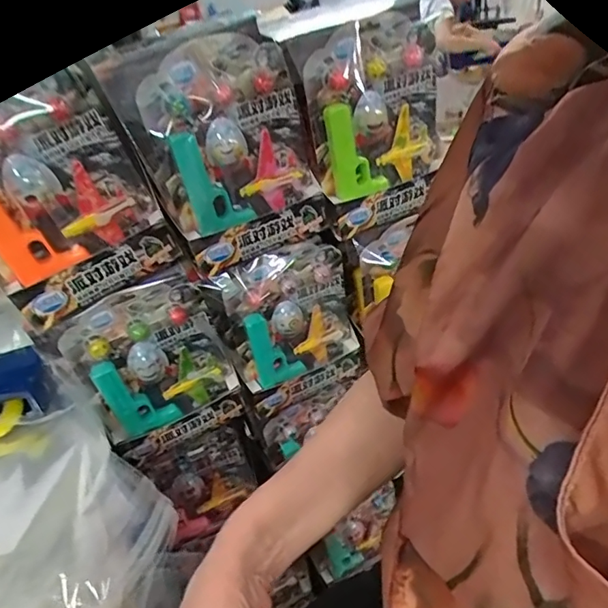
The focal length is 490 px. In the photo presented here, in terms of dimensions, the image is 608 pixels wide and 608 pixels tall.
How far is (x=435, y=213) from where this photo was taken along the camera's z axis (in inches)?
10.40

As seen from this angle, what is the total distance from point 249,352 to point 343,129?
0.865 feet

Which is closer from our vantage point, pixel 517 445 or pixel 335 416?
pixel 517 445

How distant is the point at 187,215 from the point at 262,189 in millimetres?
78

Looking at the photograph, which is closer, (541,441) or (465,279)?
(541,441)

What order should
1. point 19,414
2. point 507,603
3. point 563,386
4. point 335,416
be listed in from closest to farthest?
point 563,386 < point 507,603 < point 335,416 < point 19,414

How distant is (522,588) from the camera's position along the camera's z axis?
197mm

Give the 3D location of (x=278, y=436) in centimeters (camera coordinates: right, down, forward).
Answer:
(-3.3, 17.2, 63.8)

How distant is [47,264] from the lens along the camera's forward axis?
0.42m

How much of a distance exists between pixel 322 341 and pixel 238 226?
196mm

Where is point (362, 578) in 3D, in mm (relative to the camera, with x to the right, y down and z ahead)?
(53, 249, 447)

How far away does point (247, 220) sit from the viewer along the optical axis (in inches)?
19.15

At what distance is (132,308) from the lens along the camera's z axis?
47.3 centimetres

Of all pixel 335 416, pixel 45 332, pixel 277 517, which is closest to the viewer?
pixel 277 517

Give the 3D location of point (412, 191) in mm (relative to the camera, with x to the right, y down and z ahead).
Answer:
(117, -122, 530)

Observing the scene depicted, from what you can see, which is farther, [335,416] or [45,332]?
[45,332]

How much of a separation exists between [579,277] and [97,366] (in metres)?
0.44

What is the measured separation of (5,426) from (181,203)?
316 millimetres

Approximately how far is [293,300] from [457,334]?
1.126 feet

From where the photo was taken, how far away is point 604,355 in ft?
0.53

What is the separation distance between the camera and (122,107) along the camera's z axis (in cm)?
40.0

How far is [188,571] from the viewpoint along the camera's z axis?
1.191ft

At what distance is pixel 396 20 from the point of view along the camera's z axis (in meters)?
0.46
